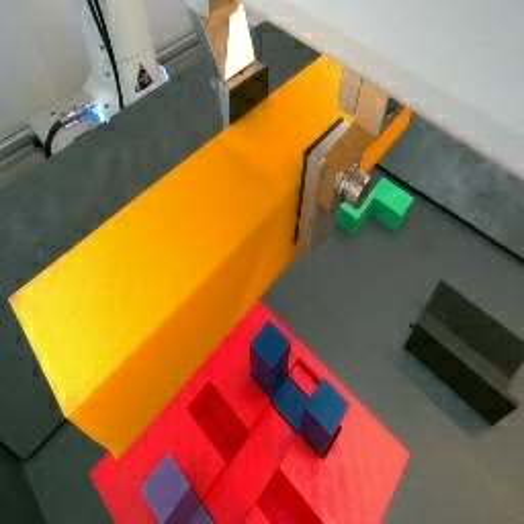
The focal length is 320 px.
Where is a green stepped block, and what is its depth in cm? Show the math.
Pixel: (389, 205)
Edge pixels: (346, 233), (406, 194)
Apparent span = √((406 − 346)² + (233 − 194)²) = 72 px
Real span ≈ 11.5 cm
Depth = focal length × real span ÷ apparent span = 320 × 11.5 ÷ 72 = 51.1 cm
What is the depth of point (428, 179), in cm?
57.3
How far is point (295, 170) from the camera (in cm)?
13.5
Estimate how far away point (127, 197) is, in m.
0.432
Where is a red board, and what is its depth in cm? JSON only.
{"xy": [267, 469], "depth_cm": 32.8}
